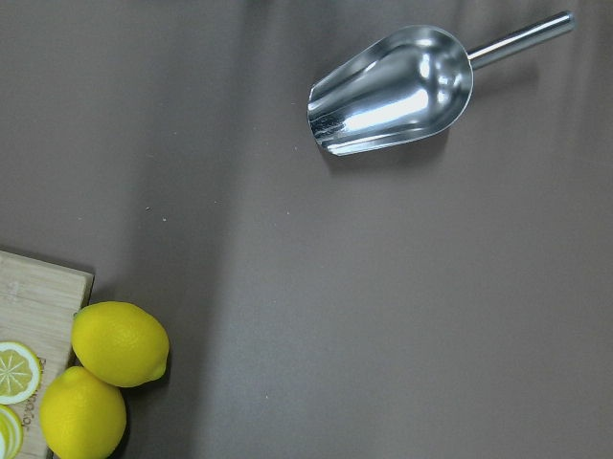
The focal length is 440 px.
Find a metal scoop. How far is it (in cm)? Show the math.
Location: (405, 88)
Edge pixels: (415, 26), (463, 111)
Span in the image = sqrt((463 - 415)^2 + (111 - 26)^2) = 98 px
True span: about 8.6 cm
Depth = focal length * true span / span in the image = 440 * 8.6 / 98 = 38.6 cm
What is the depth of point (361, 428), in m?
0.438
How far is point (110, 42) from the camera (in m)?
0.420
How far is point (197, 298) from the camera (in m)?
0.429
